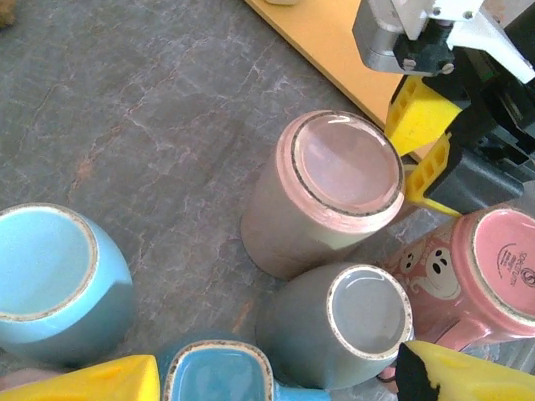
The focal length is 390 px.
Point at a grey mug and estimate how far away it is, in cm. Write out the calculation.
Pixel: (356, 321)
Edge pixels: (304, 274), (368, 379)
Size in pixels = sqrt((368 - 304)^2 + (379 - 274)^2) = 123 px
True size ≈ 6.9 cm
Distance from the camera = focal length * true size / size in pixels = 390 * 6.9 / 123 = 21.9 cm
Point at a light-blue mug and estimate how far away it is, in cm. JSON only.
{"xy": [31, 281], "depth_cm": 17.5}
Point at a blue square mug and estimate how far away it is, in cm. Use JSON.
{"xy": [218, 397], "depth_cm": 17.6}
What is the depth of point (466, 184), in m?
0.219
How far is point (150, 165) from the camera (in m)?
0.327
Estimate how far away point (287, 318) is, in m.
0.243
